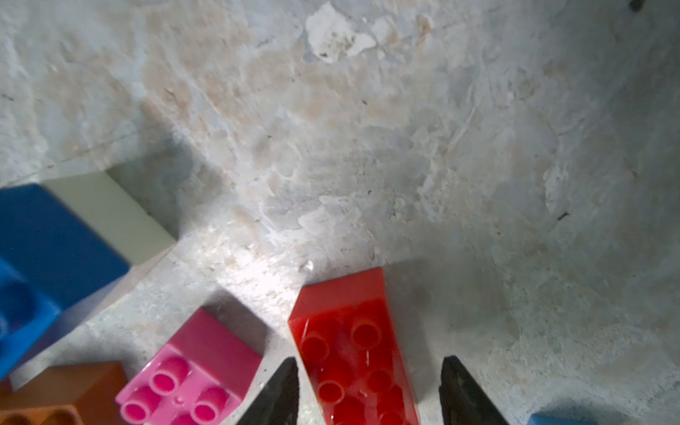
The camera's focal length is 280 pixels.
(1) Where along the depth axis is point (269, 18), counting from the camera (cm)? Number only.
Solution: 8.3
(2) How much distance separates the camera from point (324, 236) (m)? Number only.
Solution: 0.098
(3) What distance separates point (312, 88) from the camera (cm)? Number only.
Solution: 8.6
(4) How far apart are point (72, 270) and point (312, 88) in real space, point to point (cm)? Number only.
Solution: 7.7
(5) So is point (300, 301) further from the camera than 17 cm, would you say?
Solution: No.
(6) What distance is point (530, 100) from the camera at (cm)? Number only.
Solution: 8.1
